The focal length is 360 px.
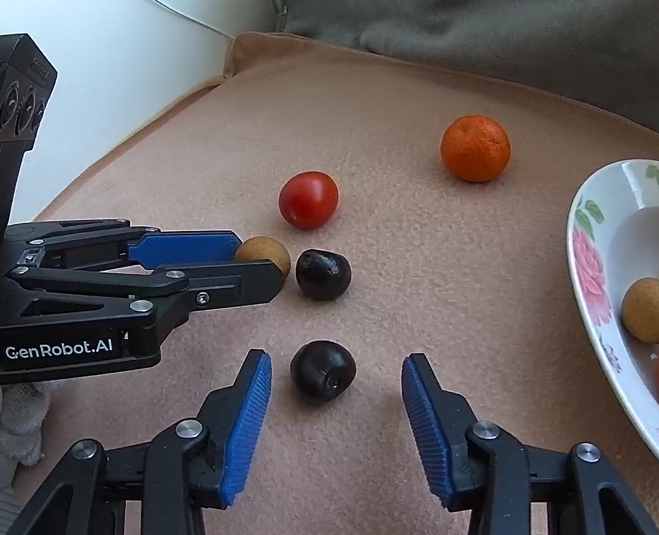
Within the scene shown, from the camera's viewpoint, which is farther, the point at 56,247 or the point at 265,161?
the point at 265,161

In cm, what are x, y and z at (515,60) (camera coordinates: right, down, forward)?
(14.0, -15.7, 21.3)

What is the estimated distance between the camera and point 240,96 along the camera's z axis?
335mm

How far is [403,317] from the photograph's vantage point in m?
0.149

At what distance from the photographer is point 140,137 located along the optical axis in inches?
13.12

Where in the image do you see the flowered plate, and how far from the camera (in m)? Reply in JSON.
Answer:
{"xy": [579, 252], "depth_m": 0.116}

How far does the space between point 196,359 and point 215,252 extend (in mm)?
55

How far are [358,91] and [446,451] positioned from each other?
0.290 meters

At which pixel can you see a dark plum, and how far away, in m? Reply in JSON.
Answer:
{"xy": [323, 370], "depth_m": 0.122}

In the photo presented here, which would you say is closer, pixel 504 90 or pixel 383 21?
pixel 504 90

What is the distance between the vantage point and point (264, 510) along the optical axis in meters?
0.105

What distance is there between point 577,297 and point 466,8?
245mm

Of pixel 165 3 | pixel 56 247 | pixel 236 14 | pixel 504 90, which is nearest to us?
pixel 56 247

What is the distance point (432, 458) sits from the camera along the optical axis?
0.077 meters

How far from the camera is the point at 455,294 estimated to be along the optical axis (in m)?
0.151

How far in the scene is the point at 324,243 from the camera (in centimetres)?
18.5

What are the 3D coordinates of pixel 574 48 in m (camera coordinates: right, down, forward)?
(0.167, -0.150, 0.169)

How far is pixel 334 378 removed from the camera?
0.122 meters

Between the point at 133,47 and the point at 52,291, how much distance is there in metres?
0.325
